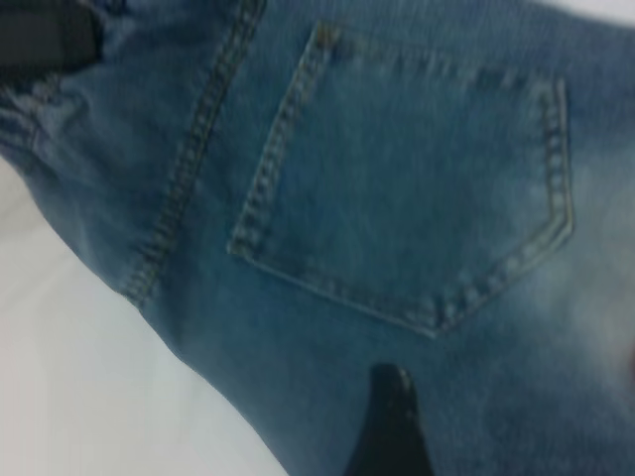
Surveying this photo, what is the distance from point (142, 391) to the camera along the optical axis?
0.295 m

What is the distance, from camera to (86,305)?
0.321m

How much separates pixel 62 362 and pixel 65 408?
24 millimetres

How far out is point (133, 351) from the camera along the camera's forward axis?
303 mm

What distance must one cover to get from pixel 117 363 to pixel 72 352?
0.095 ft

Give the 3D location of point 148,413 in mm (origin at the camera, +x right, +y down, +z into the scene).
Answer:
(-78, 81, 290)

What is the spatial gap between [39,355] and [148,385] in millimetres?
71

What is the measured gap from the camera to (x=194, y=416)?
0.281 meters

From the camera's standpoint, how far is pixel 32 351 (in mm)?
324

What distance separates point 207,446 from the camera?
27.5 cm

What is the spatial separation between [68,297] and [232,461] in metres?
0.130

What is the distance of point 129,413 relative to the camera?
0.964ft

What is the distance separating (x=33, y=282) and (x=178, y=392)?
11.4 cm

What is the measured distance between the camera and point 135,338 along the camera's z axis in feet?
0.999

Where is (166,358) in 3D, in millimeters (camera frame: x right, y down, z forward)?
(-71, 56, 295)

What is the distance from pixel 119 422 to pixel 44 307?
0.266 feet

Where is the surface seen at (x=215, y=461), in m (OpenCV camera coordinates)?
(-0.043, 0.098, 0.271)

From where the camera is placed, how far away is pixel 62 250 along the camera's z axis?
0.336m
